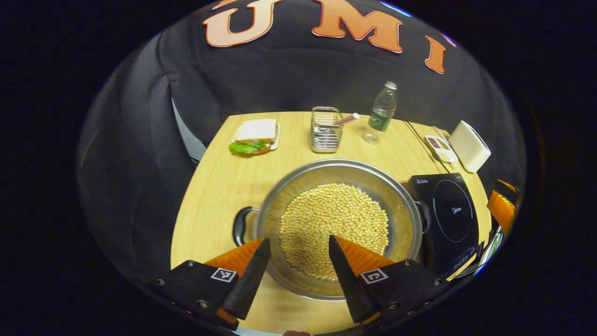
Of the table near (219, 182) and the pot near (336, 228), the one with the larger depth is the table.
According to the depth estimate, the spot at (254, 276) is 80 millimetres from the camera.
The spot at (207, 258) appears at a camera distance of 215 millimetres.
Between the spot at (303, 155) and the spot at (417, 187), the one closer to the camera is the spot at (417, 187).
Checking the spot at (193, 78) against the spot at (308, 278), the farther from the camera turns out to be the spot at (193, 78).
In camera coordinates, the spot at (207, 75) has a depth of 436 millimetres.
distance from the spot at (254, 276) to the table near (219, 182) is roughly 317 millimetres
